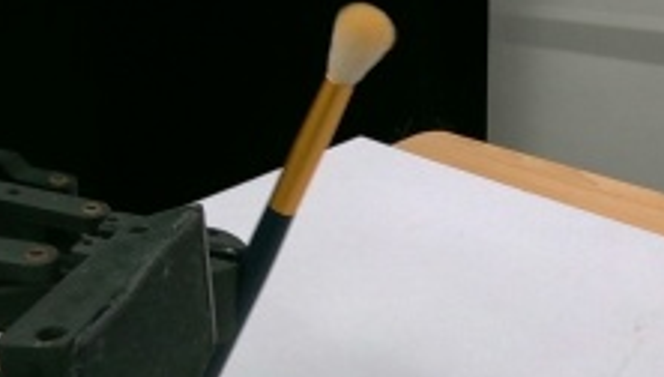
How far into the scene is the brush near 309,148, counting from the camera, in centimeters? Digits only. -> 15.5
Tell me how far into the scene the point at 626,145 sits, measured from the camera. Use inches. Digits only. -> 60.9
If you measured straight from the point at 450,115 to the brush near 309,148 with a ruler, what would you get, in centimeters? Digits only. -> 156.3
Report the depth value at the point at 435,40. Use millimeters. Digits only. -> 1585
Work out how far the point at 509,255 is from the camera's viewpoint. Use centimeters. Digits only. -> 41.7
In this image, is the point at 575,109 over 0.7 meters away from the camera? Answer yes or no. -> yes
